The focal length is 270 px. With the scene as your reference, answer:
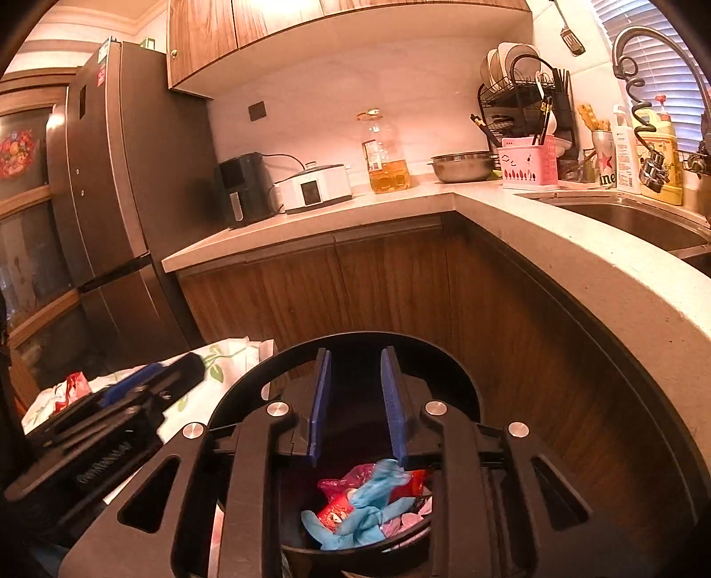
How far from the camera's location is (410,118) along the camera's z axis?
1.043 m

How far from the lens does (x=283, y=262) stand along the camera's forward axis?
0.789 m

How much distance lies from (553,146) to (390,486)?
2.436ft

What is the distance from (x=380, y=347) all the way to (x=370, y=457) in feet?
0.607

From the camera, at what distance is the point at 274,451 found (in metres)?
0.068

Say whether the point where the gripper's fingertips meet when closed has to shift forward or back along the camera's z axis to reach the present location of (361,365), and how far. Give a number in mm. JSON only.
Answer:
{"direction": "forward", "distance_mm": 170}

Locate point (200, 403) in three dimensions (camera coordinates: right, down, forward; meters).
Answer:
(-0.231, 0.169, 0.341)

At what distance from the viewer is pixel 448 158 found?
0.913 meters

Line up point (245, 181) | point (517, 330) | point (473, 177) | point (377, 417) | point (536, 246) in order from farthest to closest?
point (245, 181)
point (473, 177)
point (517, 330)
point (377, 417)
point (536, 246)

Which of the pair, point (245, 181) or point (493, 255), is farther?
point (245, 181)

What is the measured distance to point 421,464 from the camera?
0.215ft

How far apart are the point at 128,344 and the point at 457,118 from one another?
177.9cm

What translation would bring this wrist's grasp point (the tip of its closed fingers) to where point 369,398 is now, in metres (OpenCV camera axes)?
(0.017, 0.090, 0.179)

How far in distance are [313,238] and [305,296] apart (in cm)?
18.4

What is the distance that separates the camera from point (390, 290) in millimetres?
786

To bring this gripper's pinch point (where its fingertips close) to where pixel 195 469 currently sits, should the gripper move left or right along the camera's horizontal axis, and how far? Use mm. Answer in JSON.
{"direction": "left", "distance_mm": 43}

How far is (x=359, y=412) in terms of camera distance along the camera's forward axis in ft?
1.028

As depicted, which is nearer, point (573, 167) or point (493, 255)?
point (493, 255)

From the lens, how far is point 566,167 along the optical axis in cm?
64.2

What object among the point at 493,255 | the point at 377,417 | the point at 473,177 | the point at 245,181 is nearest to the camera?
the point at 377,417

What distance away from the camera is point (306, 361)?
0.989ft

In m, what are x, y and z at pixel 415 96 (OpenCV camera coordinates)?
(0.277, -0.879, 0.995)

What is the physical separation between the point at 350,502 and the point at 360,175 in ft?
3.923

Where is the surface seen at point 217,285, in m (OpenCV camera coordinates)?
(-0.460, -0.018, 0.851)

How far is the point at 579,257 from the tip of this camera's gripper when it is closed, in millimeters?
198

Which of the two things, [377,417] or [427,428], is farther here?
[377,417]

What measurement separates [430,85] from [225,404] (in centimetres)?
136.3
